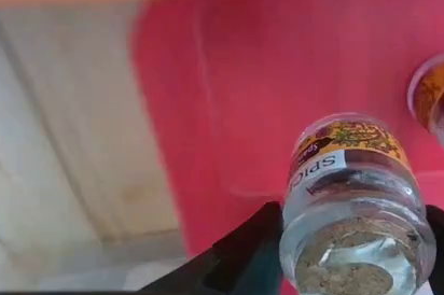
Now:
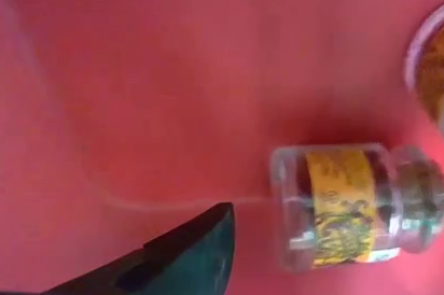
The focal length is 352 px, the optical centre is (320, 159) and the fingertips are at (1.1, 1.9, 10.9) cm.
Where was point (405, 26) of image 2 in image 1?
[406, 70]
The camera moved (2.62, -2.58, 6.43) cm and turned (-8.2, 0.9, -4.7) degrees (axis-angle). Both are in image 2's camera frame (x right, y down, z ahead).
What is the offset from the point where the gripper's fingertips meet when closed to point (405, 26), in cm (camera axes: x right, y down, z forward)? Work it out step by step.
Same point in image 1: (406, 70)
Lens distortion: small
Corrected for the turn = (406, 70) rotated by (8.2, -0.9, 4.7) degrees = (413, 22)
Disparity in x = 413 − 405 = 8 px, too small to triangulate
Depth ≈ 10.3 cm
Right of the camera = (x − centre x) × depth ÷ focal length = (405 − 320) × 10.3 ÷ 352 = 2.5 cm
Down from the camera = (y − centre y) × depth ÷ focal length = (26 − 159) × 10.3 ÷ 352 = -3.9 cm
Offset = (right, down, depth) − fingertips = (2.5, -3.9, 10.3) − (1.1, 1.9, 10.9) = (1.4, -5.8, -0.6) cm
Would closing now pinch that exact spot? no
